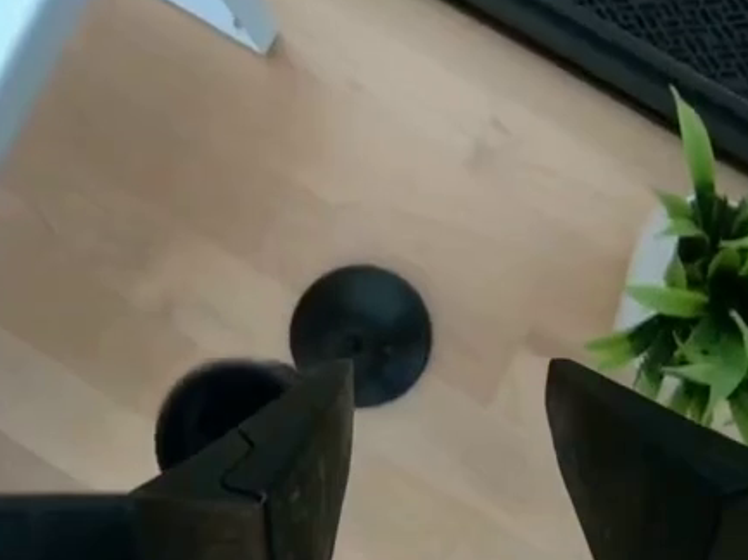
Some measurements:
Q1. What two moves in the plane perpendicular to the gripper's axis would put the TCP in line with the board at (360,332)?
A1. 2.7 cm left and 6.2 cm down

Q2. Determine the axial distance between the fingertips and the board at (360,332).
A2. ~15.4 cm

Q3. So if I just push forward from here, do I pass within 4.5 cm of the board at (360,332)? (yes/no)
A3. no

